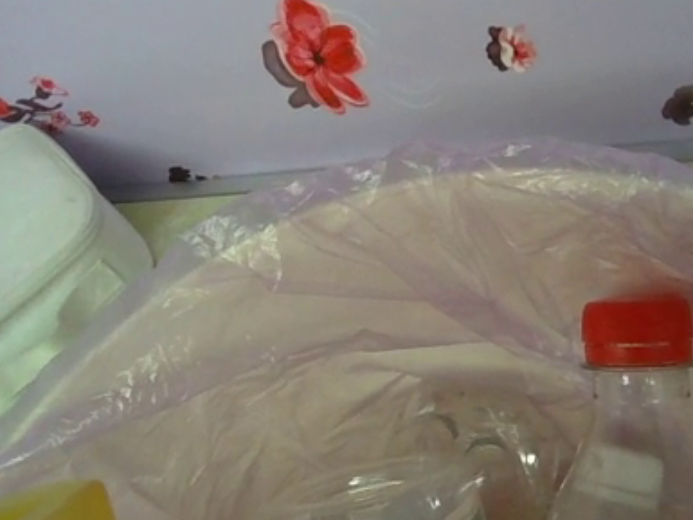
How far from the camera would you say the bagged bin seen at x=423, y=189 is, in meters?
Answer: 0.19 meters
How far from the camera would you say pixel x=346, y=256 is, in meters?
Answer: 0.20 meters
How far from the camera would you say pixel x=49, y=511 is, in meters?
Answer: 0.09 meters
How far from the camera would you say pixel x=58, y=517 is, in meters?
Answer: 0.09 meters
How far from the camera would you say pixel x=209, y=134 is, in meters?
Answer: 0.67 meters
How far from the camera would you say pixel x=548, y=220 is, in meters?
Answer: 0.19 meters
